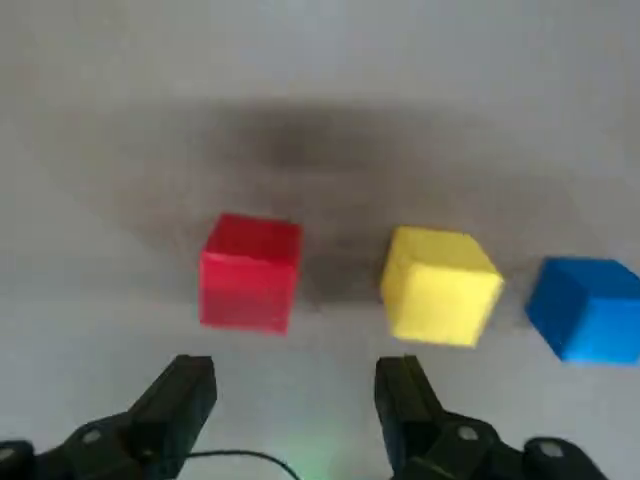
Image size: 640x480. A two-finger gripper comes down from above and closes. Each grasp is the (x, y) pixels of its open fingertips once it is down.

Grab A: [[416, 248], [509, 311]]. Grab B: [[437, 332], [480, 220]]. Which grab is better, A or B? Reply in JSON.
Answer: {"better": "B", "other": "finger_hits_object"}

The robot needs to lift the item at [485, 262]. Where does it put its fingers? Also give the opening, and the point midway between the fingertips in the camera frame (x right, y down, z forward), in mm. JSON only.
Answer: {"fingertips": [[385, 324], [416, 213]], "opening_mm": 80, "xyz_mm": [46, 18, 235]}

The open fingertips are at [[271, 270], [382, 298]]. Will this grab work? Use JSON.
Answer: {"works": false, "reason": "finger_hits_object"}

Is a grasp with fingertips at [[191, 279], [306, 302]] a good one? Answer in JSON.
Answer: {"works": true}

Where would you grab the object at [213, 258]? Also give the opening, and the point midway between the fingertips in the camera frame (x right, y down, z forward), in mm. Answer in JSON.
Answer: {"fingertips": [[192, 258], [313, 273]], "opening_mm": 70, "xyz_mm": [-40, 13, 224]}

